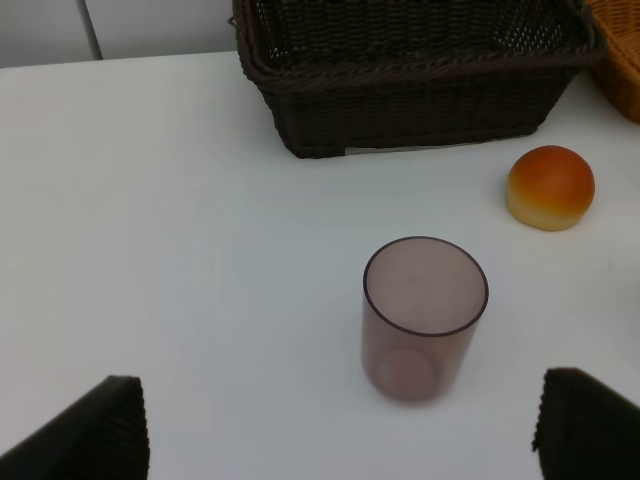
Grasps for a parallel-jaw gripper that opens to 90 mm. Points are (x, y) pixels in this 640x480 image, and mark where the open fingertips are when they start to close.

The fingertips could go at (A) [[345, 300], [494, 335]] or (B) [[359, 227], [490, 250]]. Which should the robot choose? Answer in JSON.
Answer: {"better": "A", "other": "misses"}

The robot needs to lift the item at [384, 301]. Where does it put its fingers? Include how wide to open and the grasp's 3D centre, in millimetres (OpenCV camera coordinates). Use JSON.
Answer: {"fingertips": [[345, 291], [497, 328]], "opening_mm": 90, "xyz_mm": [59, 42, 357]}

